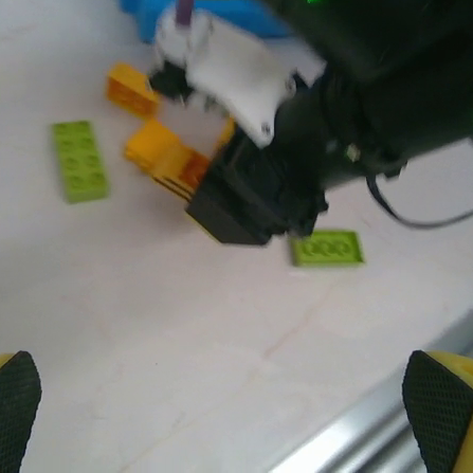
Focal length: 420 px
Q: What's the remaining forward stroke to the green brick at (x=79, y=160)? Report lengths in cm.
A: 23.4 cm
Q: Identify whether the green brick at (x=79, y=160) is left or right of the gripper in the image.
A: Left
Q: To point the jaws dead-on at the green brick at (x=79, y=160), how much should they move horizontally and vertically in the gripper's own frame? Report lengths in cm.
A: 10.5 cm to the left; 2.5 cm down
